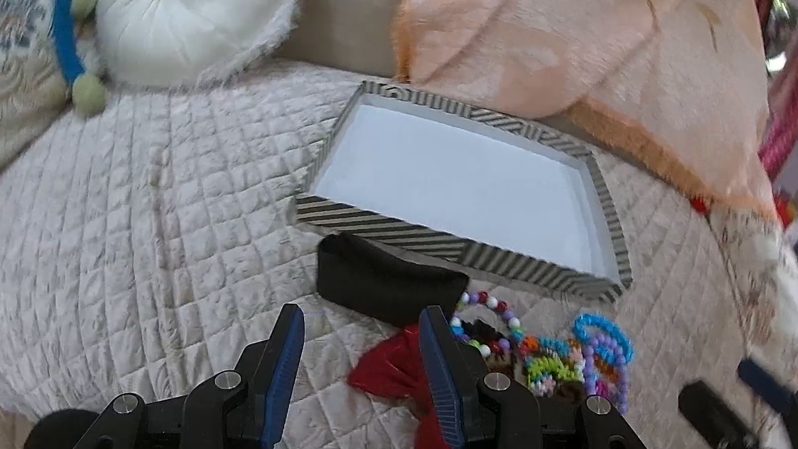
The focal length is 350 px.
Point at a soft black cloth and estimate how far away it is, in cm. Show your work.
Location: (362, 277)
Edges: (318, 260), (454, 308)
Size in pixels = sqrt((454 - 318)^2 + (308 - 260)^2) = 144 px
True size ≈ 9.9 cm
Depth = focal length * true size / size in pixels = 350 * 9.9 / 144 = 24.1 cm
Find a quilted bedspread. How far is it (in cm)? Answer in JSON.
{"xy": [137, 247], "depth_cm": 27.2}
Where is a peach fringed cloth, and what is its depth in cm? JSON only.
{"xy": [542, 2], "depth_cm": 38.1}
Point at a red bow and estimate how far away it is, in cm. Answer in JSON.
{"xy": [391, 370], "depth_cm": 21.4}
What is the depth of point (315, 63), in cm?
58.0
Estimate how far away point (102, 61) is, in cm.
43.7
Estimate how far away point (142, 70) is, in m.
0.421
